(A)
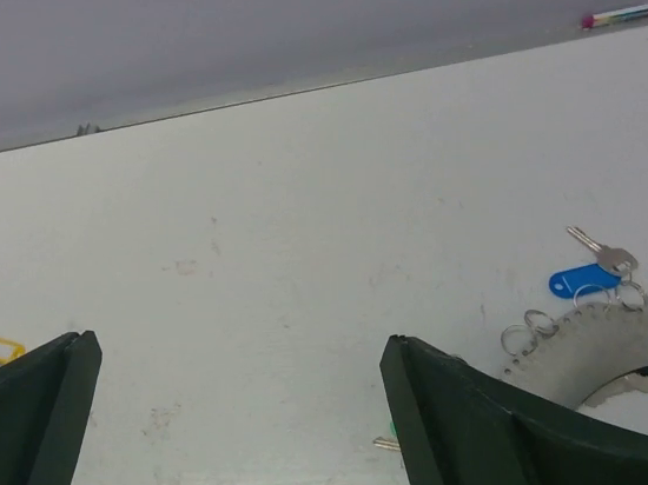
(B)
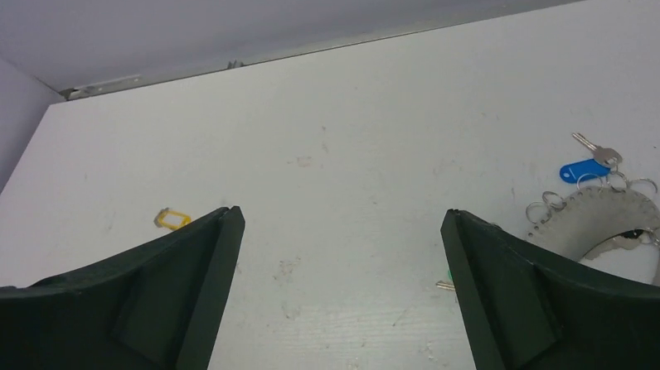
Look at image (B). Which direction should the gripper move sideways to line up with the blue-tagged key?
Right.

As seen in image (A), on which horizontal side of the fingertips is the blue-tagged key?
Right.

